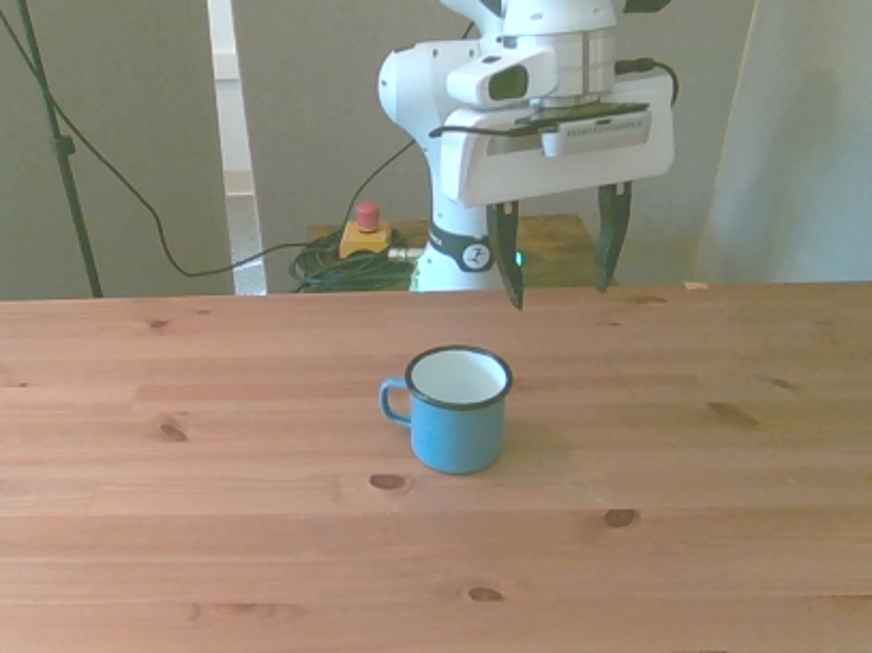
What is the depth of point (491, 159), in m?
0.652
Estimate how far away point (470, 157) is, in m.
0.643
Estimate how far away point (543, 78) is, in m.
0.618
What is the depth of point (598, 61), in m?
0.618
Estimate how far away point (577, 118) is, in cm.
65.7
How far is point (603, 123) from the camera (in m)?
0.666
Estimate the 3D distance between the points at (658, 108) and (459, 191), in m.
0.178
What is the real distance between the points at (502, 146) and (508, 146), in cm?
0.5
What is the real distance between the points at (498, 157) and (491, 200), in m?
0.034
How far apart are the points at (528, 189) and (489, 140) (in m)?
0.053
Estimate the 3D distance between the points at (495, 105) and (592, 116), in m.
0.091
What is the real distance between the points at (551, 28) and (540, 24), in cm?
0.9
